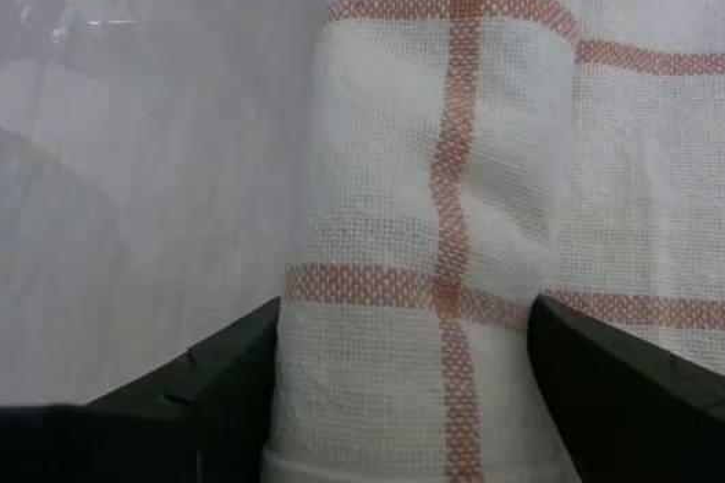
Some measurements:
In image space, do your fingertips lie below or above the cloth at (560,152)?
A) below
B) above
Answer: A)
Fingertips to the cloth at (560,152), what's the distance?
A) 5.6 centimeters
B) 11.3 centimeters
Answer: A)
